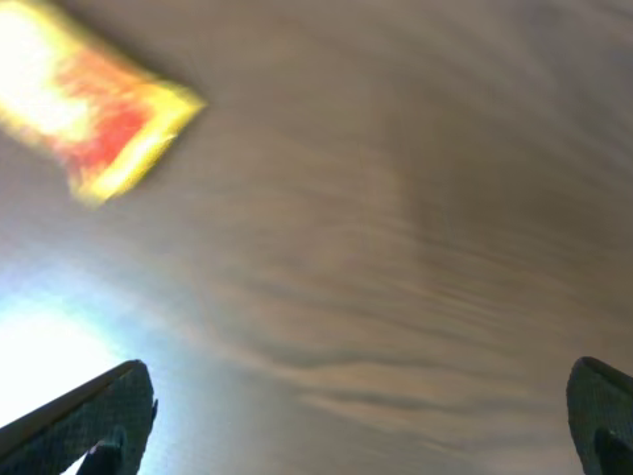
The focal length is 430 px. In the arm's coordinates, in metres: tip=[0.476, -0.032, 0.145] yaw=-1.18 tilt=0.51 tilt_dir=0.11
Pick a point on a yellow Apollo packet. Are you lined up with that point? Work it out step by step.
Yellow Apollo packet: at (28, 71)
Going straight down, the gripper lands at: (314, 313)
Error right in the image ≈ -0.145 m
Error up in the image ≈ 0.123 m
Image right, in the arm's axes = (cos(yaw), sin(yaw)) = (cos(-1.18), sin(-1.18)) = (0.381, -0.925)
Image up, in the arm's axes = (-sin(yaw), cos(yaw)) = (0.925, 0.381)
Move = error right × image right + error up × image up = -0.145 × (0.381, -0.925) + 0.123 × (0.925, 0.381) = (0.059, 0.181) m
Goal = tip + move = (0.476, -0.032) + (0.059, 0.181) = (0.535, 0.149) m
Distance to move = √(0.059² + 0.181²) = 0.190 m
Lined up (within 0.02 m)? 0.190 ≥ 0.02, so no
